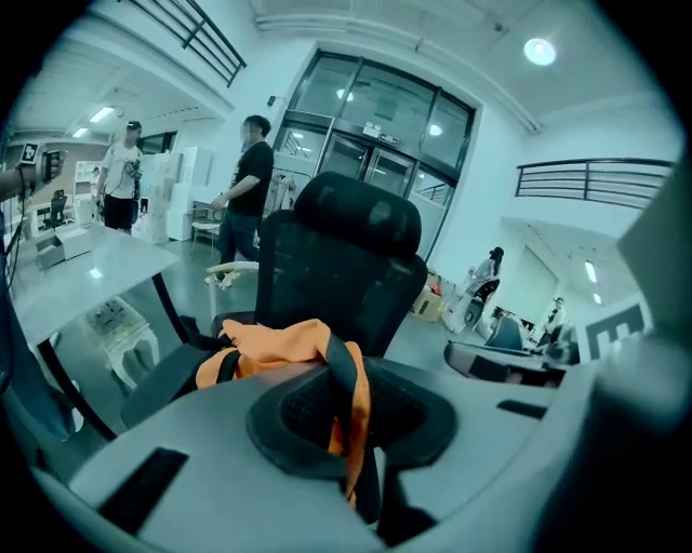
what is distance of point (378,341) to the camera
Roughly 0.51 m from the viewpoint.
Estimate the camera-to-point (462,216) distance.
Estimated at 2.57 m.
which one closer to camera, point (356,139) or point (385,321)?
That's point (385,321).
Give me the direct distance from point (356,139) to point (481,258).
Somewhere around 3.41 m.
